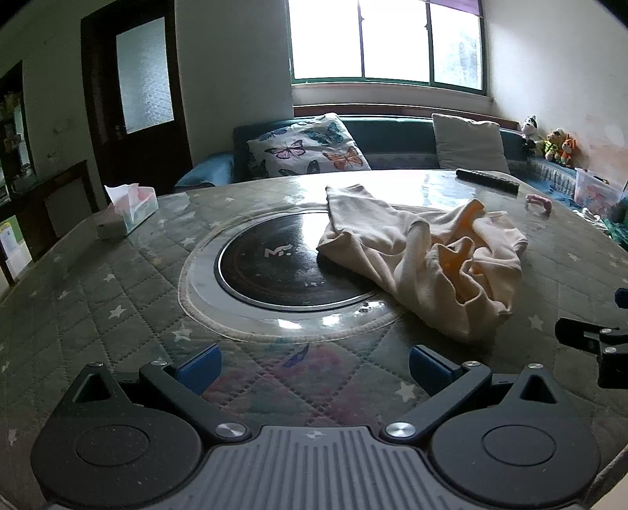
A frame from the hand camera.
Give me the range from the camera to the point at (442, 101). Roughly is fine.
90 inches.
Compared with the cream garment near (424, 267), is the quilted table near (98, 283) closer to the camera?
No.
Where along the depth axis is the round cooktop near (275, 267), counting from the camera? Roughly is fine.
13 inches.
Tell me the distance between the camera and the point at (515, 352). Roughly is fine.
8 inches.
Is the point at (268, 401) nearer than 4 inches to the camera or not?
No.
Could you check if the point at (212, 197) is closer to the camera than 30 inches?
Yes.
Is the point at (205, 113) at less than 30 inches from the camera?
No.
